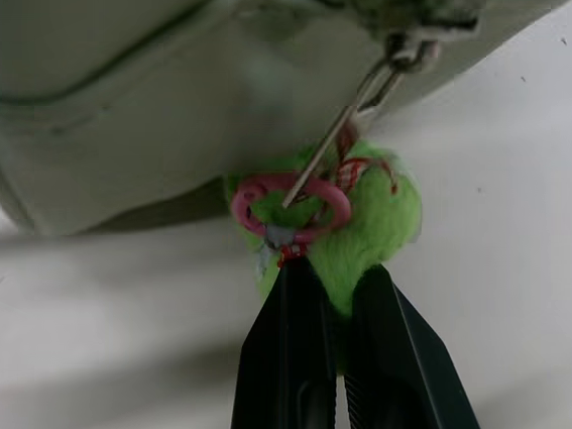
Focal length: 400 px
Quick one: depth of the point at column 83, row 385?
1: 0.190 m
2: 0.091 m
2
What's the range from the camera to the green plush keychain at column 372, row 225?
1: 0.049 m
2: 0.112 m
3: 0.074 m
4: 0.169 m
3
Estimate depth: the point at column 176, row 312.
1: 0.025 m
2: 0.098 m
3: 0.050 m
2
